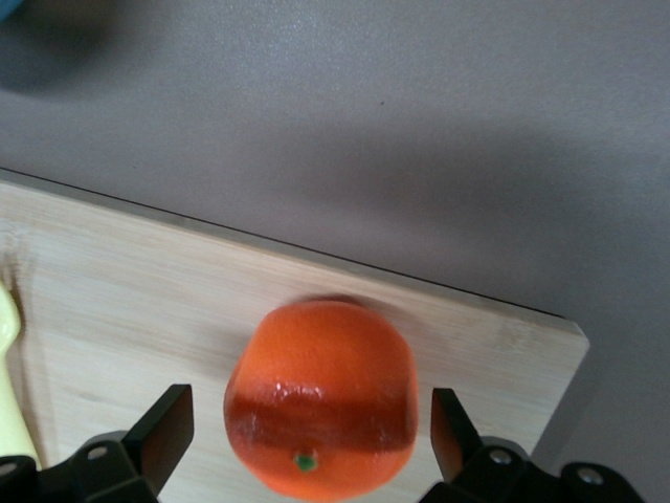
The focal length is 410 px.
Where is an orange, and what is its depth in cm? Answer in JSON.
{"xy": [321, 403], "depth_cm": 12.9}
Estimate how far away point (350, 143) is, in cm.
16.8
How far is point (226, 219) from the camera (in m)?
0.19
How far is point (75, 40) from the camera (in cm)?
16.7
